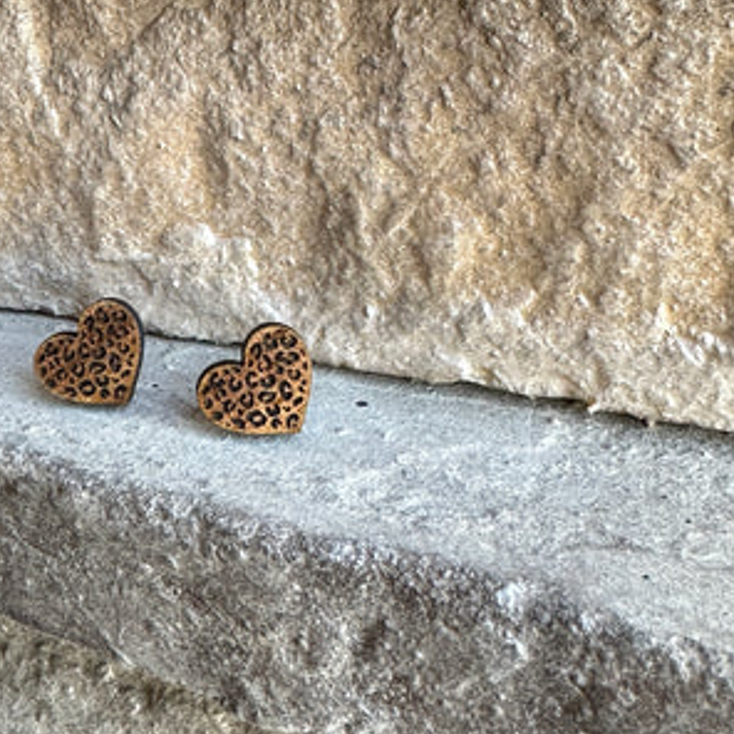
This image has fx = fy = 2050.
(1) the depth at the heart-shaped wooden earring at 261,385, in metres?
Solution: 0.199 m
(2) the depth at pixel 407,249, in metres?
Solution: 0.206 m
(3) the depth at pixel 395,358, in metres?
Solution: 0.211 m
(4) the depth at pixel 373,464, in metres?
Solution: 0.195 m
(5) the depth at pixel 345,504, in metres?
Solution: 0.187 m
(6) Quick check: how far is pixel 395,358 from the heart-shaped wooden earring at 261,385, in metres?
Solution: 0.019 m
